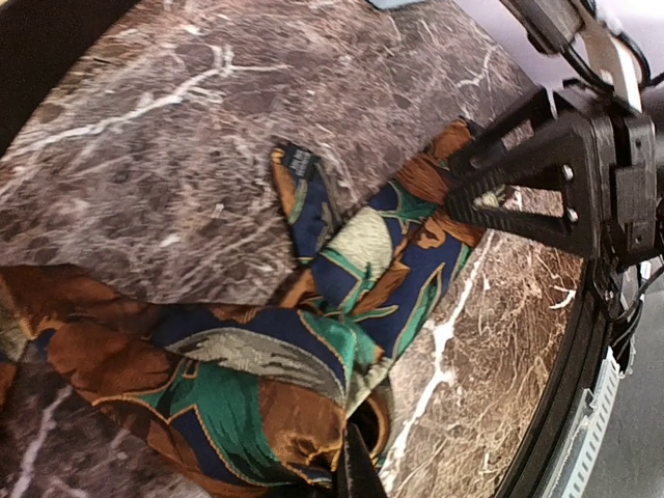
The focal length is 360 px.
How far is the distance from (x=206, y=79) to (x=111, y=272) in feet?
0.433

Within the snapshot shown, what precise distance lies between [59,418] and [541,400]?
30.9cm

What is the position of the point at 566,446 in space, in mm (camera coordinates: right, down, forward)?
(205, 165, 218)

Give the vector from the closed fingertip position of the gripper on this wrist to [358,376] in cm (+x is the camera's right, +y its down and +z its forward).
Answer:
(1.3, 0.0, 5.4)

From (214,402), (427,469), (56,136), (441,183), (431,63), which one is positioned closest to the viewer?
(214,402)

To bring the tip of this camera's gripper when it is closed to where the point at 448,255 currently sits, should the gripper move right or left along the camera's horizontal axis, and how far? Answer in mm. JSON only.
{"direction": "right", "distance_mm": 66}

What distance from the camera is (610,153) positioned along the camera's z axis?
0.356ft

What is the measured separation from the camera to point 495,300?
0.233 metres

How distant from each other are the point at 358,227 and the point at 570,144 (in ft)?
0.373

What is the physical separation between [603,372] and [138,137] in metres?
0.434

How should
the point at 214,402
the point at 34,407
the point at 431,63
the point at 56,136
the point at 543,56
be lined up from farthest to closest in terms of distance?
the point at 543,56
the point at 431,63
the point at 56,136
the point at 34,407
the point at 214,402

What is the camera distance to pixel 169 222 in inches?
6.49

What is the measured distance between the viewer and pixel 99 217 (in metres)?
0.151

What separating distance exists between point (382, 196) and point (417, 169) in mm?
44

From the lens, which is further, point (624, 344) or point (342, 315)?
point (624, 344)

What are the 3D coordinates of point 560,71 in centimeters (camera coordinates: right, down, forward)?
(37.0, -27.9, 42.0)

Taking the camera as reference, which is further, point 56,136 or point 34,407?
point 56,136

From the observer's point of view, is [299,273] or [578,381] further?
[578,381]

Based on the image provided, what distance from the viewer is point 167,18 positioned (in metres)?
0.203

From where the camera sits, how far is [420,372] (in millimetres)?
192

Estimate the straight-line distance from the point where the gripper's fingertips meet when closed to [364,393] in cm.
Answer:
5.4

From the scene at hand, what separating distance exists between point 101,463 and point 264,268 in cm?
12.5

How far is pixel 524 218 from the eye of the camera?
0.503ft

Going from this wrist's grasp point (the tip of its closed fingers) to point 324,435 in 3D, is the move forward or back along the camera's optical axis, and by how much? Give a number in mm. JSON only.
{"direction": "back", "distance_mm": 18}

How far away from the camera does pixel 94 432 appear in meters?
0.121

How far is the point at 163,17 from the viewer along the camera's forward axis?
0.664 ft

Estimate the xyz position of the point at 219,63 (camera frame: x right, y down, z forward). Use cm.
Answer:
(-6.9, -12.3, 20.7)
